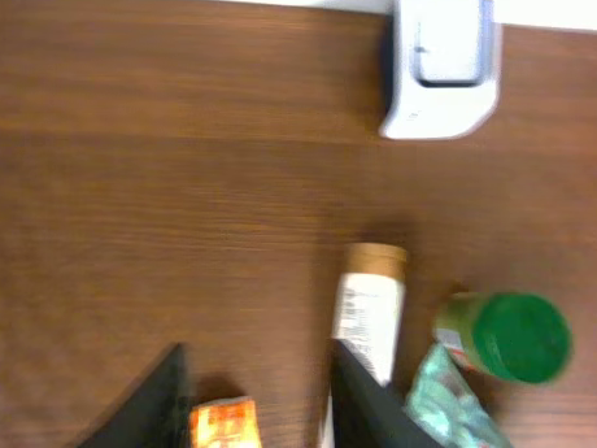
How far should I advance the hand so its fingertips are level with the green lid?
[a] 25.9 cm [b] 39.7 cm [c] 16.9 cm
[c] 16.9 cm
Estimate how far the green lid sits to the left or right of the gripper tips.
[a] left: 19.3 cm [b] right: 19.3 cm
[b] right: 19.3 cm
